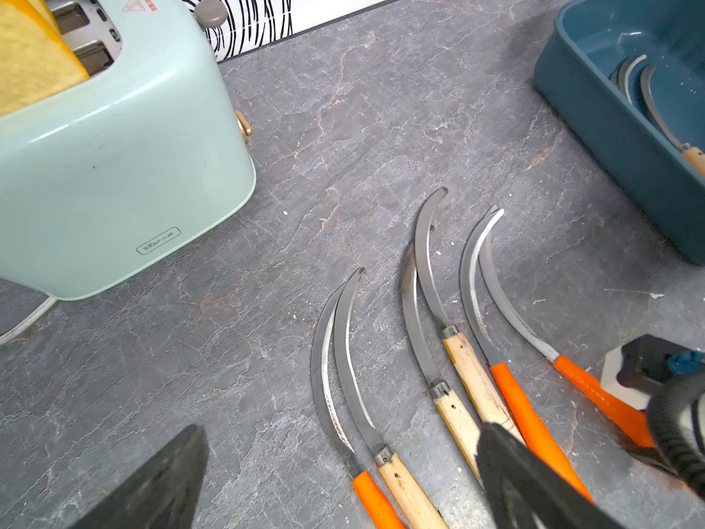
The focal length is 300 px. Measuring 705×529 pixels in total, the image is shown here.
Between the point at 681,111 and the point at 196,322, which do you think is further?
the point at 681,111

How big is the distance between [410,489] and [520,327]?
0.18 m

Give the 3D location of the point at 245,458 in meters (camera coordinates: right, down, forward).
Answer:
(-0.093, 0.158, 0.252)

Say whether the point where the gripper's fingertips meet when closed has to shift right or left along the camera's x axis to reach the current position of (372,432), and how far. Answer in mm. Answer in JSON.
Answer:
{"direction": "right", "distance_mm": 21}

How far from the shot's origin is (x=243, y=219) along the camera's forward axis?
1.067ft

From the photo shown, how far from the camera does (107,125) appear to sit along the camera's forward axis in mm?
175

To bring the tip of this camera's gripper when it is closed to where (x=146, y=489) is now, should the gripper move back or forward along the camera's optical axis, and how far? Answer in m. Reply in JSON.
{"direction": "back", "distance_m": 0.032}

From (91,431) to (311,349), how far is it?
0.20 metres

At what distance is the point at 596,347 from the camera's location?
1.023 feet

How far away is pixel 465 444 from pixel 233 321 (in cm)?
23.5

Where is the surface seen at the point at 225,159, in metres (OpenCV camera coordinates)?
(-0.112, -0.086, 0.257)

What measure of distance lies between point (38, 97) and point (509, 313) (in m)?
0.40

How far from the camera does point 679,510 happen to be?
26.9cm

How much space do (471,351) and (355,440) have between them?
0.13m

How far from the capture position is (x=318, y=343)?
28.8 cm

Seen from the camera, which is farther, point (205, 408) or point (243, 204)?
point (243, 204)

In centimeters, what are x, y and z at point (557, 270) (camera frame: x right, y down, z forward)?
(22.6, 0.7, 33.6)

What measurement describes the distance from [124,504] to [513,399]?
0.988ft

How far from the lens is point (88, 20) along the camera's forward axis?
0.19 metres

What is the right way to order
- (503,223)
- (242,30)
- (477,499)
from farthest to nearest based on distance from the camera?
1. (242,30)
2. (503,223)
3. (477,499)

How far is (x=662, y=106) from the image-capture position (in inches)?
16.81

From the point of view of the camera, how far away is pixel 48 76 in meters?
0.16

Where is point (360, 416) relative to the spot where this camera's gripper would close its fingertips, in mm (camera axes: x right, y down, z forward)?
(10, 76, 170)

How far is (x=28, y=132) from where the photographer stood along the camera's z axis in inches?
6.20

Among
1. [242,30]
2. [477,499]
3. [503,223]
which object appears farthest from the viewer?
[242,30]

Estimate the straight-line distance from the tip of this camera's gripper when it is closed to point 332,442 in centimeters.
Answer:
19.2

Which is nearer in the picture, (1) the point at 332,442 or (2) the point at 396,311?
(1) the point at 332,442
